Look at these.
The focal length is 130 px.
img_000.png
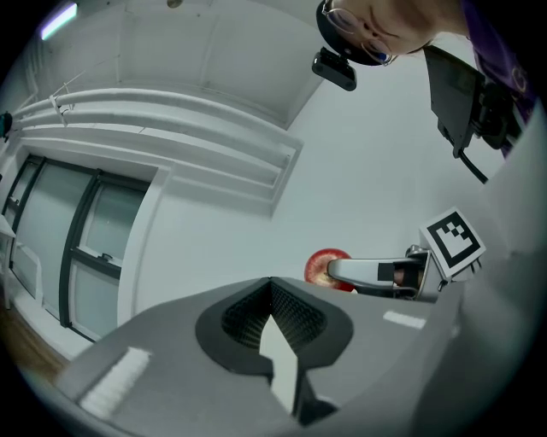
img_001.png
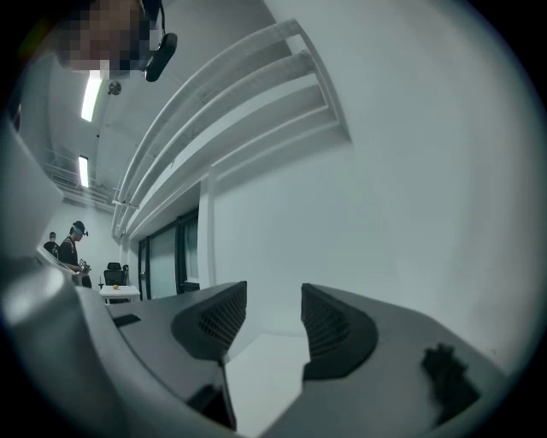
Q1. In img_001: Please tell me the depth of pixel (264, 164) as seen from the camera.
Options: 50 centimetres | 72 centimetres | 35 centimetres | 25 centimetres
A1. 72 centimetres

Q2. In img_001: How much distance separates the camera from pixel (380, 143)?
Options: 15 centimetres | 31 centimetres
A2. 31 centimetres

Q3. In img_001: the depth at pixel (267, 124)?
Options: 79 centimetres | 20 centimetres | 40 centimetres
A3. 79 centimetres

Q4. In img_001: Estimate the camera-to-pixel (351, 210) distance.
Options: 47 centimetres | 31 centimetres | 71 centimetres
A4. 47 centimetres

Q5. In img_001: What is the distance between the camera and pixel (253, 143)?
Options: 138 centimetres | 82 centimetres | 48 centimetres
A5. 82 centimetres

